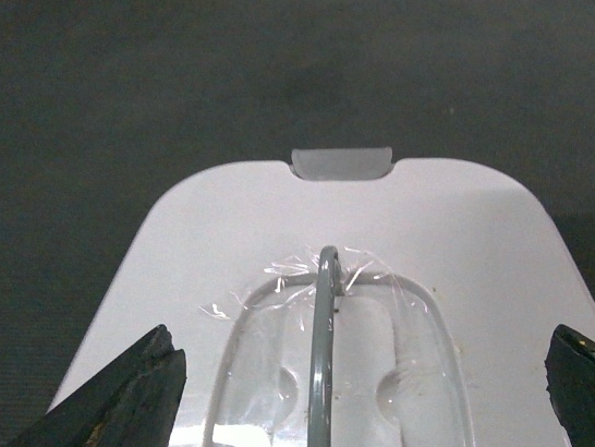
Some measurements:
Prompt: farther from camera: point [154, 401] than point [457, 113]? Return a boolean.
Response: False

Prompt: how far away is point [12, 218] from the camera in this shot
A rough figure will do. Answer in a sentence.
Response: From the viewpoint of this photo, point [12, 218] is 32 cm away.

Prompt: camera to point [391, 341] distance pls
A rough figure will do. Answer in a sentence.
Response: In camera coordinates, point [391, 341] has a depth of 16 cm.

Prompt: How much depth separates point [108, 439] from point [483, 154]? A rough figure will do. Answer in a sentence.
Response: Point [483, 154] sits deeper in the scene than point [108, 439], by 25 cm.

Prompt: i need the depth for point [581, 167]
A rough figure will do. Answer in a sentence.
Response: The depth of point [581, 167] is 30 cm.

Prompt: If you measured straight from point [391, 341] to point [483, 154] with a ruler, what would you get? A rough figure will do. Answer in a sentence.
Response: Between point [391, 341] and point [483, 154], the distance is 22 cm.

